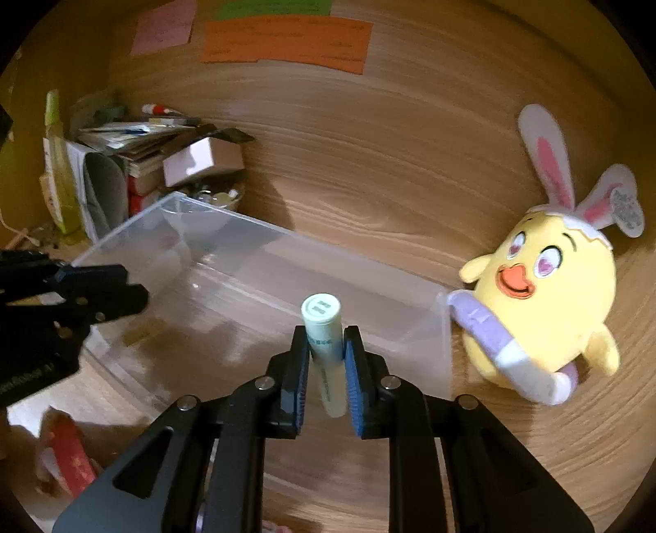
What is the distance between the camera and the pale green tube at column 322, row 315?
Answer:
0.099 metres
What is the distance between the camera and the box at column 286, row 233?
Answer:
0.194 metres
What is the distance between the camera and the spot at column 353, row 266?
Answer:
0.195 metres
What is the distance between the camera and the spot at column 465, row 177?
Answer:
0.229 metres
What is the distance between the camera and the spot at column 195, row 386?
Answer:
0.157 metres
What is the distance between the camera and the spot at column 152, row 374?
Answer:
0.152 metres
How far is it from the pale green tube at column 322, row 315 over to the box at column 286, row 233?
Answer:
0.110 metres
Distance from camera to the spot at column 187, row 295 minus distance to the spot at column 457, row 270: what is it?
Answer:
-0.076 metres
